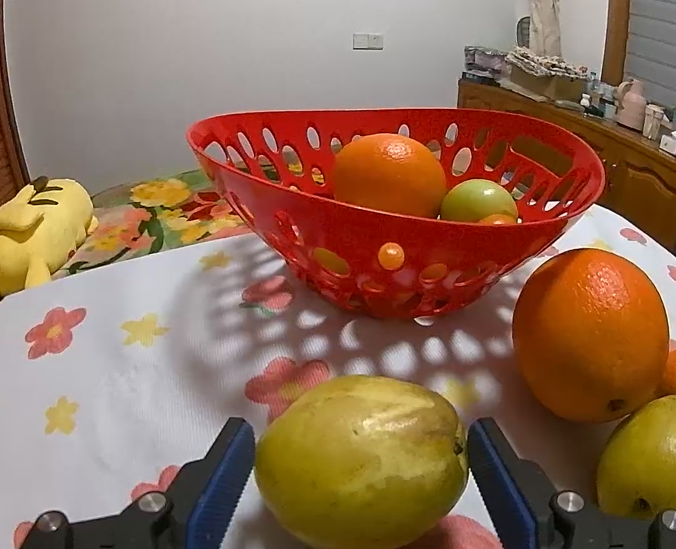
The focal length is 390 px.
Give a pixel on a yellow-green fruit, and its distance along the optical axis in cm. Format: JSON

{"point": [358, 465], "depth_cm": 8.9}

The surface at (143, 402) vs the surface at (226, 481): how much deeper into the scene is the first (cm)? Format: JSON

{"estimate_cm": 8.5}

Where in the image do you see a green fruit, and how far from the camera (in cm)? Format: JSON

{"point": [478, 199], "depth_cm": 22.8}

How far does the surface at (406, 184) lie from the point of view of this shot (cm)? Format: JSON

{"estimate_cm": 24.7}

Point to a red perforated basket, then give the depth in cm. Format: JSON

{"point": [428, 247], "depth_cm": 13.8}

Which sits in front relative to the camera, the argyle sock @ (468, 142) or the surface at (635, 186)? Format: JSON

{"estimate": null}

